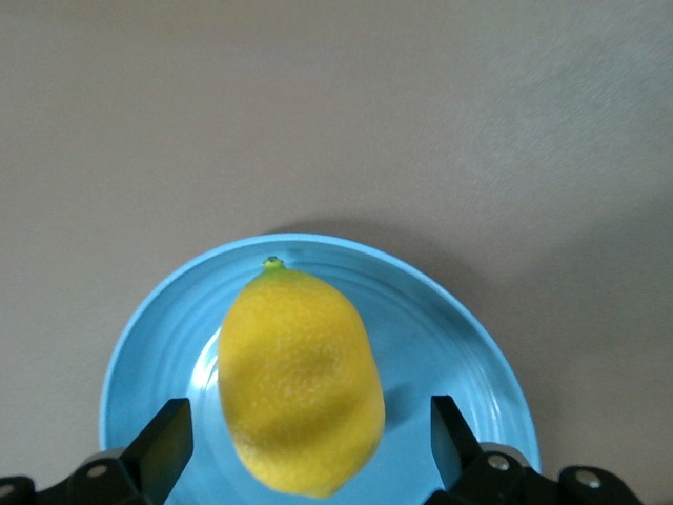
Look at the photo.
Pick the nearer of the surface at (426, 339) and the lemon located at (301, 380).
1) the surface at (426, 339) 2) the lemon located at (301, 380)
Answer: 2
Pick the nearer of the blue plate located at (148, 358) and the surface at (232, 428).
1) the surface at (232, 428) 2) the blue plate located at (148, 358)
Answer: 1
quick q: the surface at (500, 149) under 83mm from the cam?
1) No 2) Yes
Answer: 1
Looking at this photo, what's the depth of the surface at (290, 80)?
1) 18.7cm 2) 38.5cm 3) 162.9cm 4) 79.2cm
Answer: 1
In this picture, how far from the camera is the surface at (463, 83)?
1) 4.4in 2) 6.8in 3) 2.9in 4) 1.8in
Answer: 2
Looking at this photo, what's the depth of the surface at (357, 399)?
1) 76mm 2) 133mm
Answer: 2
